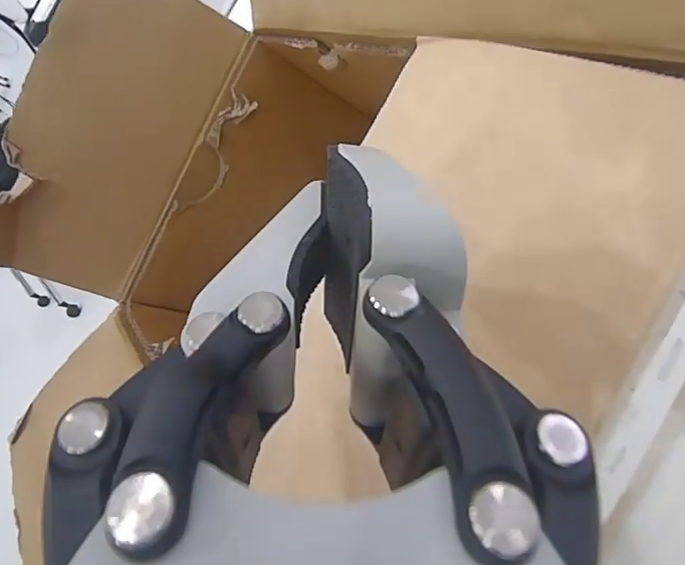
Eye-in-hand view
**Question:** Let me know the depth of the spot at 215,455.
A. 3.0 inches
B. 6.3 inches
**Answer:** A. 3.0 inches

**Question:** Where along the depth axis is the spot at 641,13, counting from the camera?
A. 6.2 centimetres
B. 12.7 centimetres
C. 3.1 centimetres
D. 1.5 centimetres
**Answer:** B. 12.7 centimetres

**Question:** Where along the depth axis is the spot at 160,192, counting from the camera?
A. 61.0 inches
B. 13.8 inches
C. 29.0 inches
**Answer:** B. 13.8 inches

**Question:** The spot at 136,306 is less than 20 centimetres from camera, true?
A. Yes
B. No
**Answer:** B. No

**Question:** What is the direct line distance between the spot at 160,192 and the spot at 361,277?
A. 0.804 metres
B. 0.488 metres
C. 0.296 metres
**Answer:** C. 0.296 metres

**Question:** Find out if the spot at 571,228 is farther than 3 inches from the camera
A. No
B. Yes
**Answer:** B. Yes

